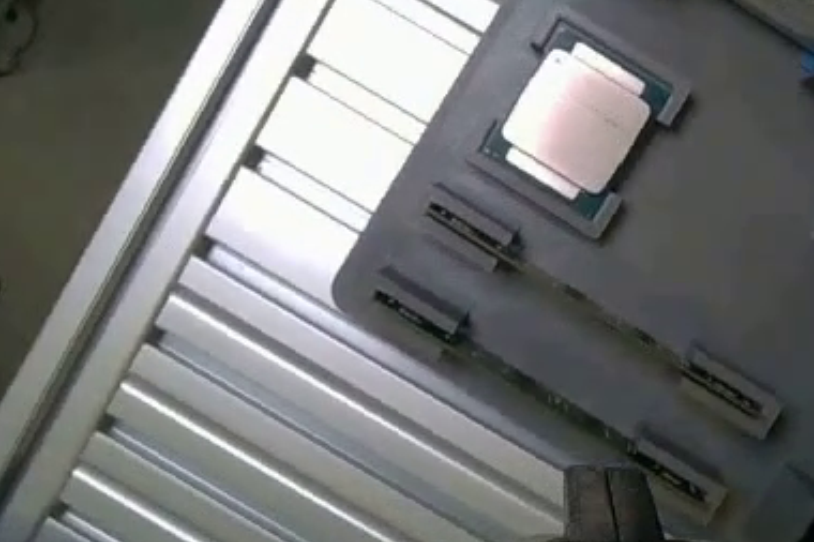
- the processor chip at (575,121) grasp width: 43 mm
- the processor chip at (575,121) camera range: 295 mm
